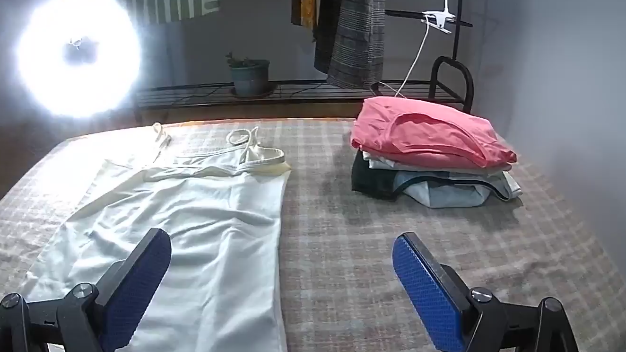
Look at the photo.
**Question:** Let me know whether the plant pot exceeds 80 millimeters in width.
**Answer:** yes

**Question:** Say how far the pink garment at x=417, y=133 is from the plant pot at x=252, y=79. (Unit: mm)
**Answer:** 734

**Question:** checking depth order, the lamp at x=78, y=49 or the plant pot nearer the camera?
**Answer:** lamp

